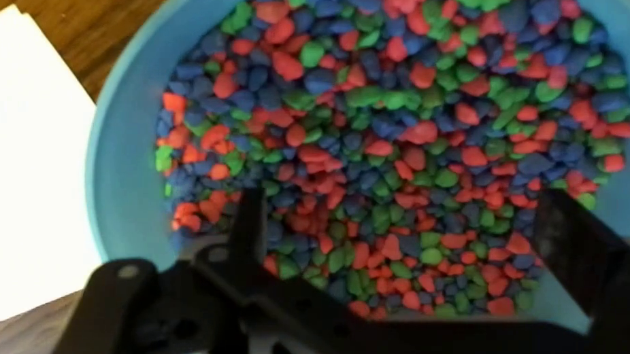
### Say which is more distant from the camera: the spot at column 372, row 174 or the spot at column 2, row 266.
the spot at column 2, row 266

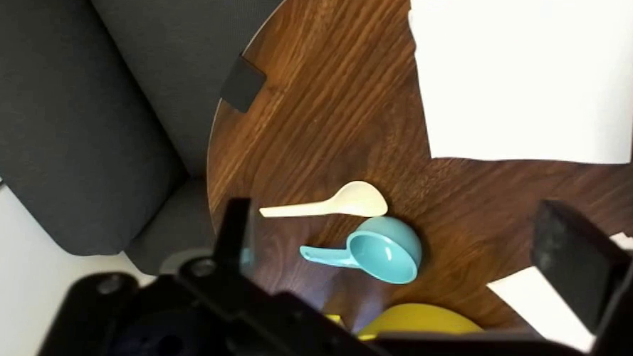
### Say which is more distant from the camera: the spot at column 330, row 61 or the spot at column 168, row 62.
the spot at column 168, row 62

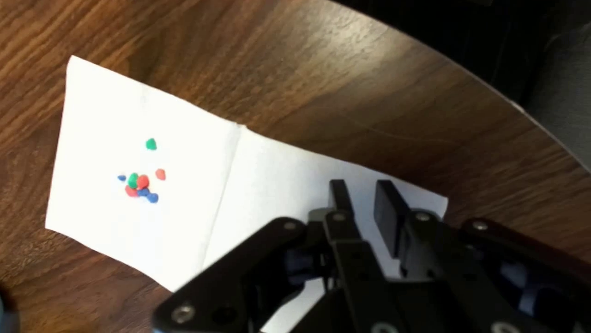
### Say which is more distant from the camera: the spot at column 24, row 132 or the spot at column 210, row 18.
the spot at column 24, row 132

